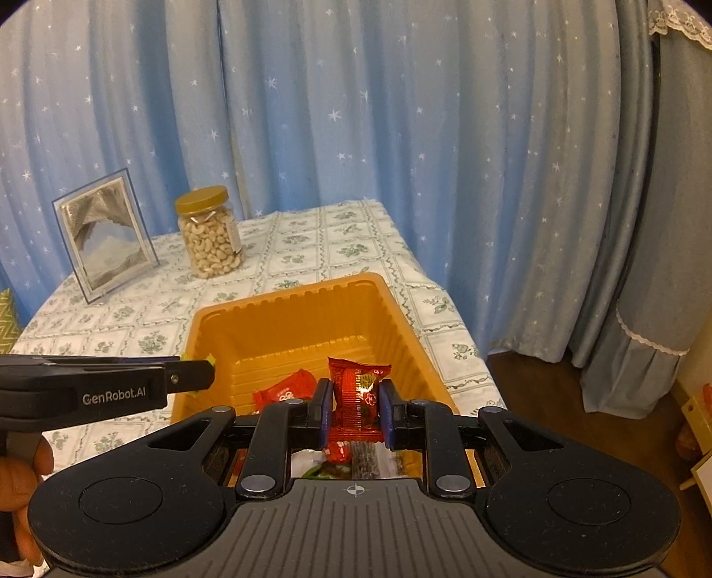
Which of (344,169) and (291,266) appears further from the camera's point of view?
(344,169)

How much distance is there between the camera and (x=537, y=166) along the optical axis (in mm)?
831

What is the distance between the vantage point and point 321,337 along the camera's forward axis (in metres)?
0.377

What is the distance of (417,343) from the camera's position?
0.275 meters

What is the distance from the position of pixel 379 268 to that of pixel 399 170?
18.01 inches

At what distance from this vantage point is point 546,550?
0.115ft

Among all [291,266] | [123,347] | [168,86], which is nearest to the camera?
[123,347]

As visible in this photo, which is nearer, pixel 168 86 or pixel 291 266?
pixel 291 266

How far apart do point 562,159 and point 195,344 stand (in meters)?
1.093

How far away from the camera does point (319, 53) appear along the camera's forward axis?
586mm

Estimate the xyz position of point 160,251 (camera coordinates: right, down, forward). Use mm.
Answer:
(-443, -129, 664)

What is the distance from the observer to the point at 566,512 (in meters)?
0.042

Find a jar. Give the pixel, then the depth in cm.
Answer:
(208, 235), 49.8 cm

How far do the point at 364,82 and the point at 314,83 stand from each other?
11.6 cm

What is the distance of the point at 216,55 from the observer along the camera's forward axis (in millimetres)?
539

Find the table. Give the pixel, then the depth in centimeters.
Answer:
[311, 240], 60.8 centimeters

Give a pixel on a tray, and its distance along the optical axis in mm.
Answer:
[394, 333], 300 mm

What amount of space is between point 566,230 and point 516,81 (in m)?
0.535

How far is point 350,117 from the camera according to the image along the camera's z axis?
67.6 centimetres

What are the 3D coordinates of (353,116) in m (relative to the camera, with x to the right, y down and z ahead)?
(-0.004, -0.438, 0.673)
